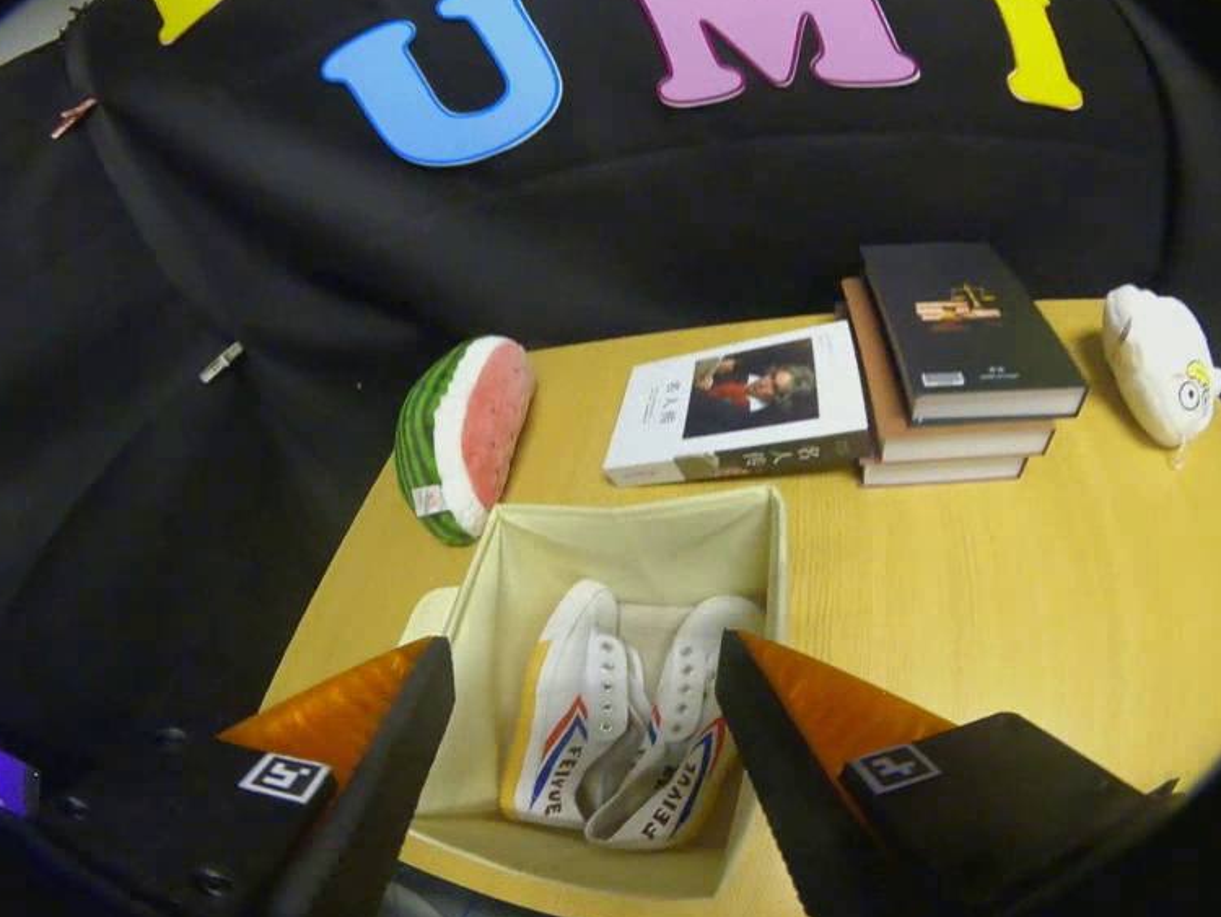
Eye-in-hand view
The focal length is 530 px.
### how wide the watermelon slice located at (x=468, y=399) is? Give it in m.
0.146 m

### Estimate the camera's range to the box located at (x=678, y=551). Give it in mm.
354 mm

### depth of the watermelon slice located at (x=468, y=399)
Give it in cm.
60.7 cm

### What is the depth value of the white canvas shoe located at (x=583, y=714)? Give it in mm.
301 mm

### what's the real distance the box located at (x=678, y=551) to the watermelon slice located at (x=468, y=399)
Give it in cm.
35.2 cm

